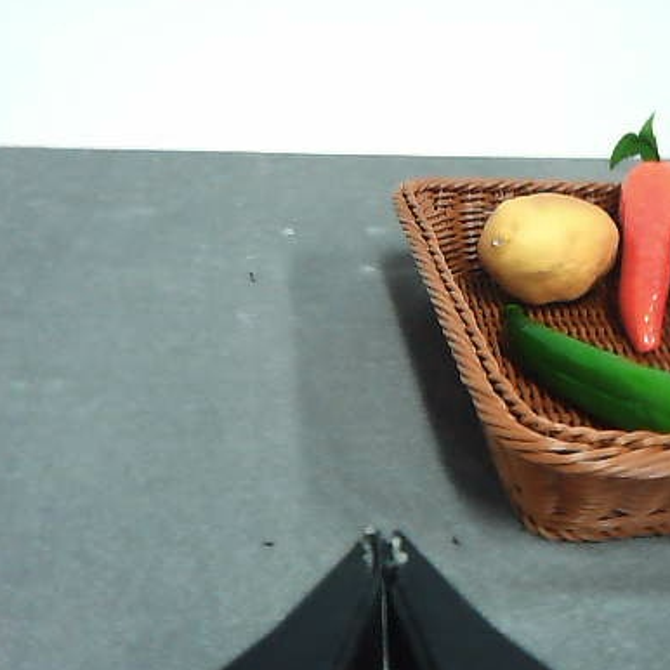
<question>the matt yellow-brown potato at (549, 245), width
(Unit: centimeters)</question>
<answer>8.2 centimeters.</answer>
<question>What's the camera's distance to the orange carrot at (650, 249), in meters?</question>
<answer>0.452 meters.</answer>
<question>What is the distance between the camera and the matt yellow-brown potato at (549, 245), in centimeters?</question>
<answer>43.7 centimeters.</answer>
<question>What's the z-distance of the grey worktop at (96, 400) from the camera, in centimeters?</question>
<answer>37.7 centimeters.</answer>
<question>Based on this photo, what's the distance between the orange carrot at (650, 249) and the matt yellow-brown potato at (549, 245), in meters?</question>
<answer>0.062 meters.</answer>
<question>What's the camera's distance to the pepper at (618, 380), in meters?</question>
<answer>0.352 meters.</answer>
